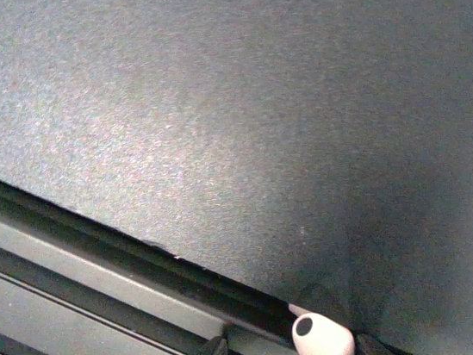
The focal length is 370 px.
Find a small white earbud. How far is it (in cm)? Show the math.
Location: (322, 338)
Opposite edges: (292, 333), (351, 333)
Size in the image = 351 - 292 = 59 px
True size ≈ 1.6 cm
Distance = focal length × true size / size in the image = 370 × 1.6 / 59 = 10.0 cm
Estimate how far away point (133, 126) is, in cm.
10.0
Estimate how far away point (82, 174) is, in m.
0.105
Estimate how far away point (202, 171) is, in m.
0.100
